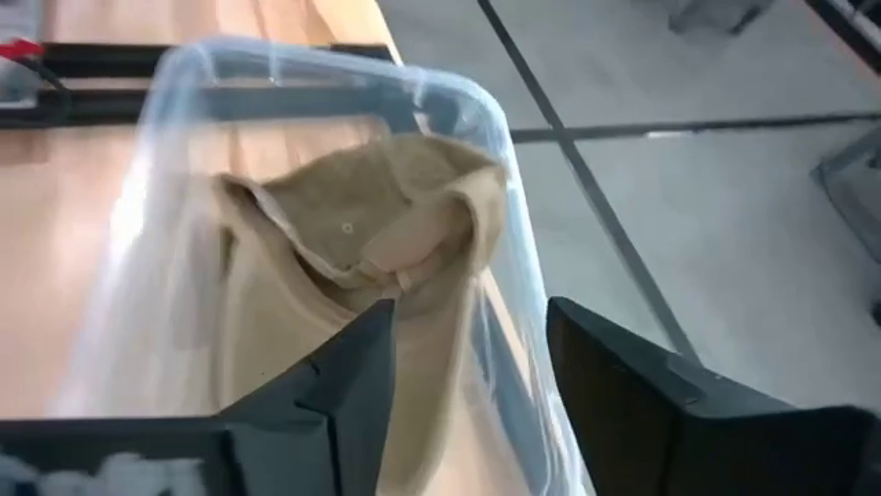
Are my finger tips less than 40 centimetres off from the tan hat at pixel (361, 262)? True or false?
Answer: True
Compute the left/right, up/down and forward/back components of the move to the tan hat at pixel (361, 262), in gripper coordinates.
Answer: Left by 5.8 centimetres; down by 4.7 centimetres; forward by 15.6 centimetres
